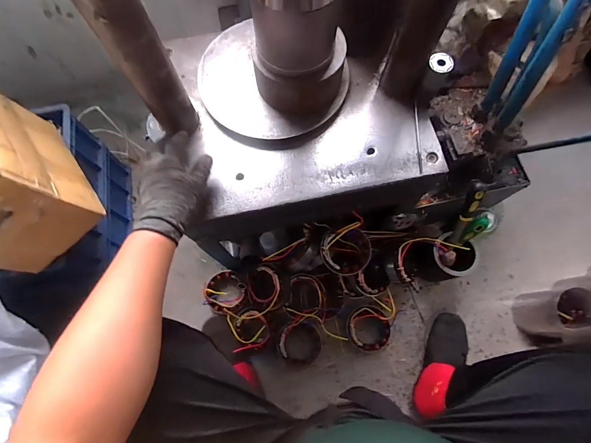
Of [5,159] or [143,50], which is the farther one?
[5,159]

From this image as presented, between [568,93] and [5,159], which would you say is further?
[568,93]

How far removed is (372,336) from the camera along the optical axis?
853 millimetres

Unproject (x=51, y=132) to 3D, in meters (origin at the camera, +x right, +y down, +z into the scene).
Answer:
(-0.539, -0.197, 0.686)

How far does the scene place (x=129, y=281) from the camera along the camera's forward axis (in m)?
0.364

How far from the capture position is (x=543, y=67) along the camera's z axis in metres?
0.469

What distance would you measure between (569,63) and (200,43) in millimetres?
1210

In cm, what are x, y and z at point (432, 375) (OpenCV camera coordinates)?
(32.1, 36.3, 73.0)

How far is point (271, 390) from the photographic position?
31.96 inches

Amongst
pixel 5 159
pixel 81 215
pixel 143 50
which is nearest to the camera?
pixel 143 50

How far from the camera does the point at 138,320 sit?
0.353m

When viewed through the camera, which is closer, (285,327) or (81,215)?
(81,215)

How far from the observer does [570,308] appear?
792mm

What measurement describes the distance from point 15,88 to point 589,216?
75.85 inches

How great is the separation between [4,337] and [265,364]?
544mm

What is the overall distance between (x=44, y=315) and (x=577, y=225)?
1532 millimetres

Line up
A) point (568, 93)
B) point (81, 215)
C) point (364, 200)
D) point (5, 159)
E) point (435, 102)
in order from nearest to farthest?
point (5, 159) → point (81, 215) → point (435, 102) → point (364, 200) → point (568, 93)

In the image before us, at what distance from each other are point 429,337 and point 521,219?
2.074 ft

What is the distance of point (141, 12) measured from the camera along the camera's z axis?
0.355 m

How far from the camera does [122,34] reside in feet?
1.162

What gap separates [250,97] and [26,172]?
1.255 ft

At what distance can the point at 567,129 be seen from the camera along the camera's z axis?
1.164 m

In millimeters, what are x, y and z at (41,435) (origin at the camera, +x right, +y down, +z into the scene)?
(-213, 180, 261)
